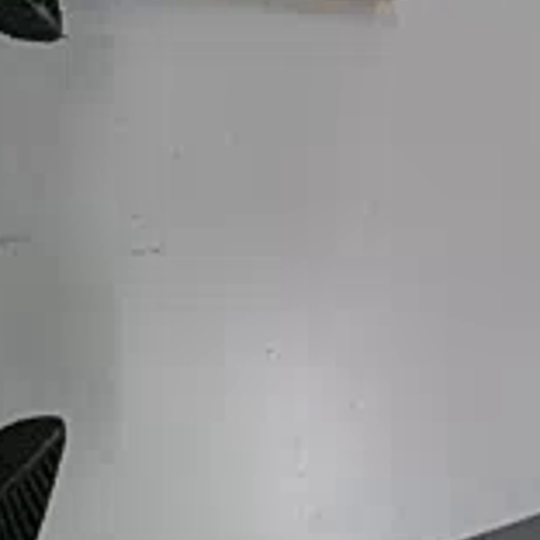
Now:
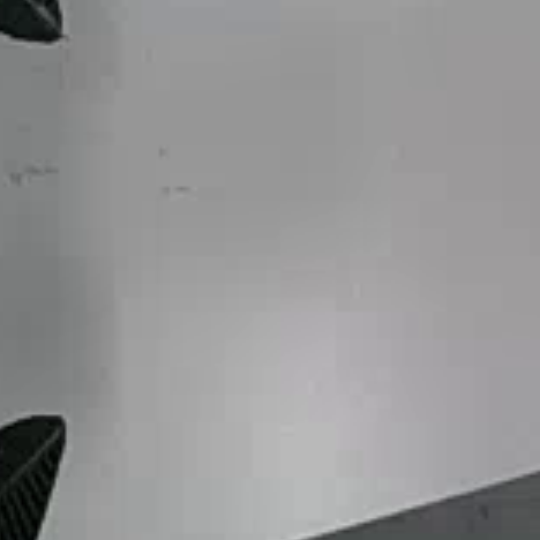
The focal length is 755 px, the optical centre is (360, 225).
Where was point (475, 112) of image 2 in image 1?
[456, 151]
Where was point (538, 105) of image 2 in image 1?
[519, 142]
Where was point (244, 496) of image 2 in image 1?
out of view
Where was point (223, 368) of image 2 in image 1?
[202, 419]
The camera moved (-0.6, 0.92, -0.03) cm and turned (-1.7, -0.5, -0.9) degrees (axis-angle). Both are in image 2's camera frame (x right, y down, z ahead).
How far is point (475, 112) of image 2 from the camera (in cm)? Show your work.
Same point in image 1: (456, 151)
Lens distortion: small
Without the rotation = (456, 151) rotated by (1.7, 0.5, 0.9) degrees = (464, 130)
Parallax in y = 130 - 112 = 18 px
Pixels from centre = 130 - 225 = -95 px
Depth = (focal length * move down - pixels from centre * move ahead) / parallax = (755 * 0.92 - (-95) * (-0.03)) / 18 = (694.6 - 2.85) / 18 = 691.75 / 18 = 38.4 cm
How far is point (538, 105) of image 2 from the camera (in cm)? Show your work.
Same point in image 1: (519, 142)
Lens distortion: small
Without the rotation = (519, 142) rotated by (1.7, 0.5, 0.9) degrees = (528, 122)
Parallax in y = 122 - 105 = 17 px
Pixels from centre = 122 - 225 = -103 px
Depth = (focal length * move down - pixels from centre * move ahead) / parallax = (755 * 0.92 - (-103) * (-0.03)) / 17 = (694.6 - 3.09) / 17 = 691.51 / 17 = 40.7 cm
